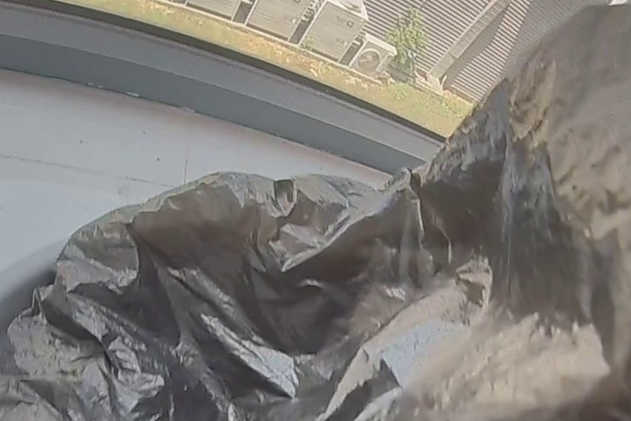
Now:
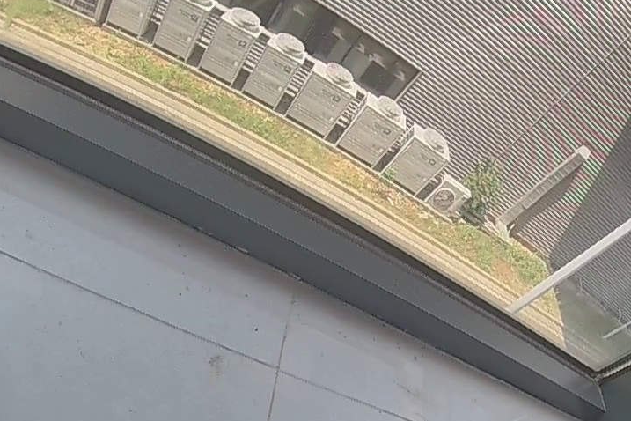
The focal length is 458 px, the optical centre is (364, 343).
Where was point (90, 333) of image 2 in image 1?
[4, 188]
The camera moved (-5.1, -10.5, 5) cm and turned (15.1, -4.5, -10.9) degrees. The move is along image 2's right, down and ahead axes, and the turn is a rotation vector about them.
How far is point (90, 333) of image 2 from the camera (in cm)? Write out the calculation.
In image 1: (4, 188)
Lens distortion: too large to triangulate
Estimated depth ≈ 39.4 cm
